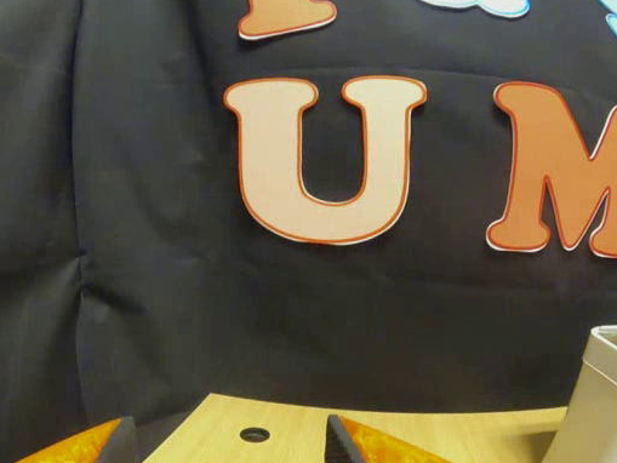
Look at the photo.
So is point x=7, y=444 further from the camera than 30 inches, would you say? no
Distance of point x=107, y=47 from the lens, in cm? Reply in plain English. Point x=107, y=47 lies at roughly 59.1 centimeters from the camera.
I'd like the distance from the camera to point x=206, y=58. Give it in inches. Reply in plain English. From the viewpoint of this photo, point x=206, y=58 is 26.7 inches away.
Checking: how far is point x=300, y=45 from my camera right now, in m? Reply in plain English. Point x=300, y=45 is at a depth of 0.639 meters.
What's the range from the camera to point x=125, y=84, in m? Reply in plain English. The camera is separated from point x=125, y=84 by 0.609 meters.
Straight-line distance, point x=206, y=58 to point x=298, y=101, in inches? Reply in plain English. The 3D distance between point x=206, y=58 and point x=298, y=101 comes to 8.7 inches.
